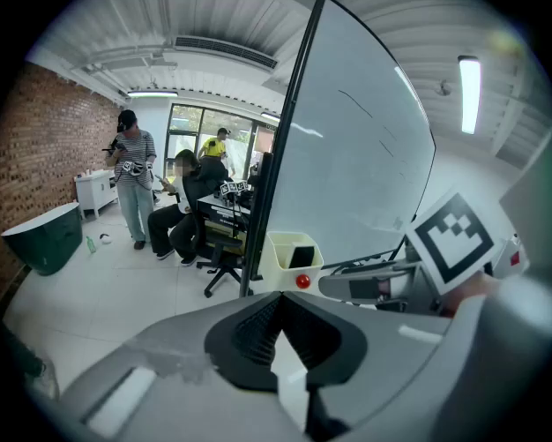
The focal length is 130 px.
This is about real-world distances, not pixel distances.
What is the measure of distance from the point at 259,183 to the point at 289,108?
15.5 cm

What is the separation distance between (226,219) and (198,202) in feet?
0.768

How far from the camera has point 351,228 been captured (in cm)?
42.5

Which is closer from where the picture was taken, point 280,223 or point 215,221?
point 280,223

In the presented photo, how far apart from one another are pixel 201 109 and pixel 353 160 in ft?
13.386

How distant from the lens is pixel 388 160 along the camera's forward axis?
1.176ft

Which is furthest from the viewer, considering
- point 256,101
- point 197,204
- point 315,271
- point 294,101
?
point 256,101

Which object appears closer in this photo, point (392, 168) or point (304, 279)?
point (304, 279)

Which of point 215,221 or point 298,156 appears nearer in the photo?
point 298,156

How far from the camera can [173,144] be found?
2.521 metres

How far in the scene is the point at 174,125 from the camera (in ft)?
7.662

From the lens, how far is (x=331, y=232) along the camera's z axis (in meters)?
0.395

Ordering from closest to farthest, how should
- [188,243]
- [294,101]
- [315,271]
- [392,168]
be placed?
[294,101], [315,271], [392,168], [188,243]

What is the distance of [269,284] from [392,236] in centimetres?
81.3

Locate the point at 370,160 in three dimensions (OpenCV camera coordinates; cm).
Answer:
(28.3, -18.2, 32.8)

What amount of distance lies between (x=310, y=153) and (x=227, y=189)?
709 millimetres

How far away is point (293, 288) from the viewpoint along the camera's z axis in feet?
0.919

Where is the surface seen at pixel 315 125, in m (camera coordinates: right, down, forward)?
(0.081, -0.197, 0.235)

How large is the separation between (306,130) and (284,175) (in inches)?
4.08

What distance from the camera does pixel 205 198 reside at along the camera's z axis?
0.923 metres

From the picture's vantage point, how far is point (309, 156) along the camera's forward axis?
0.857ft

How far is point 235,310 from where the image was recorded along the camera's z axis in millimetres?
68

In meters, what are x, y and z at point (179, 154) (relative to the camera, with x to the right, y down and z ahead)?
(-0.886, -0.610, 0.990)
